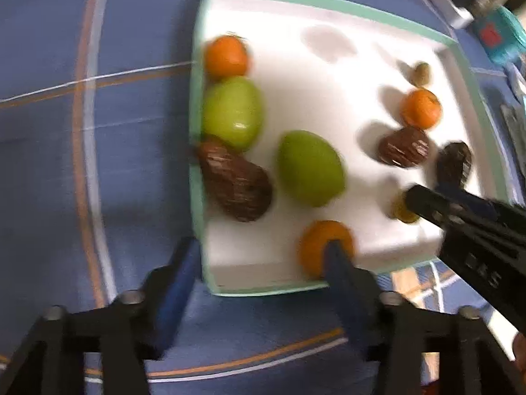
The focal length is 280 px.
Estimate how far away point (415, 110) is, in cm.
20.0
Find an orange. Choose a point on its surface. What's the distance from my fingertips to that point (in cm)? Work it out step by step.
Where the fingertips would meet: at (257, 241), depth ≈ 13.1 cm
Orange: at (313, 242), depth ≈ 15.2 cm
Forward = object depth − fingertip depth = 15.2 − 13.1 = 2.1 cm
Right of the fingertips ≈ 3.2 cm
Down from the fingertips ≈ 0.7 cm
Straight-line distance = √(forward² + right² + down²) = √(2.1² + 3.2² + 0.7²) = 3.9 cm
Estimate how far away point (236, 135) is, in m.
0.148
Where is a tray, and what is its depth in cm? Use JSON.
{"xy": [331, 61], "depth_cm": 21.9}
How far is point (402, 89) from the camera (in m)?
0.231
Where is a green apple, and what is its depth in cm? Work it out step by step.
Location: (232, 102)
Edges: (205, 96), (262, 124)
Span in the image = √((262 − 205)² + (124 − 96)²) = 64 px
Actual span ≈ 3.6 cm
Distance from the camera = focal length × actual span / span in the image = 280 × 3.6 / 64 = 15.8 cm
